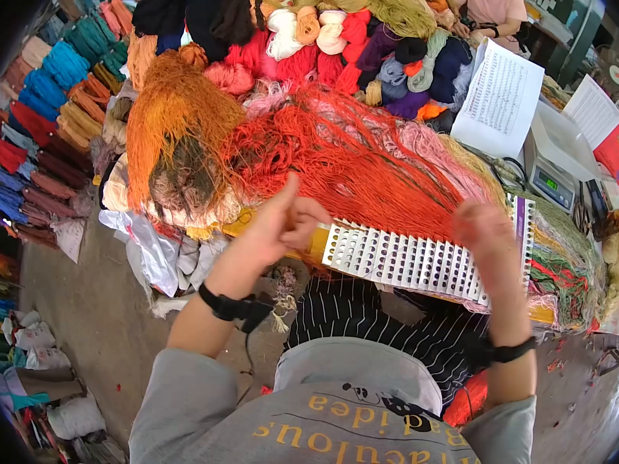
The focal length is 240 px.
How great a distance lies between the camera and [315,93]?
18.04 inches

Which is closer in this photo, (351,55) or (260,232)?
(260,232)

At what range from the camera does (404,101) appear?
422mm

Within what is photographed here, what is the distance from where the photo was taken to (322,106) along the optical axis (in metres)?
0.45

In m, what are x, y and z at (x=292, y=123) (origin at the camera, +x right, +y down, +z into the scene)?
(-0.036, -0.221, 0.451)

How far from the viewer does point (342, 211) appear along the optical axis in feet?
1.47

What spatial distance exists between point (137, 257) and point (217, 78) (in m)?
0.95

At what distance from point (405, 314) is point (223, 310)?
93.0cm

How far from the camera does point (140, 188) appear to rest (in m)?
0.45

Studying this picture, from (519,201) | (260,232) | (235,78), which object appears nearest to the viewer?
(260,232)

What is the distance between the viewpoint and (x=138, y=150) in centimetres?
40.3

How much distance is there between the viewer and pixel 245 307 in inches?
12.95

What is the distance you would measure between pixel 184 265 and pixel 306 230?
771 millimetres

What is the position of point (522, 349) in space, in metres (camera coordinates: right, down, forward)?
(0.281, 0.158, 0.190)

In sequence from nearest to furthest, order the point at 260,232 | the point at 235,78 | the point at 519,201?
1. the point at 260,232
2. the point at 519,201
3. the point at 235,78

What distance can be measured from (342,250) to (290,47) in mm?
420

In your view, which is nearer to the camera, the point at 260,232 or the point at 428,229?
the point at 260,232

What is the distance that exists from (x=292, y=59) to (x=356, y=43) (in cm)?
13.9

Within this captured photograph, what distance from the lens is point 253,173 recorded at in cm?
47.6

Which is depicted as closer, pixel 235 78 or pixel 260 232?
pixel 260 232

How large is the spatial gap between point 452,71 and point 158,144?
2.053 feet

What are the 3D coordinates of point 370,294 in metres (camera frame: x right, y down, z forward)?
(0.147, 0.152, 0.554)

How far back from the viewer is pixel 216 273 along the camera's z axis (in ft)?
0.98
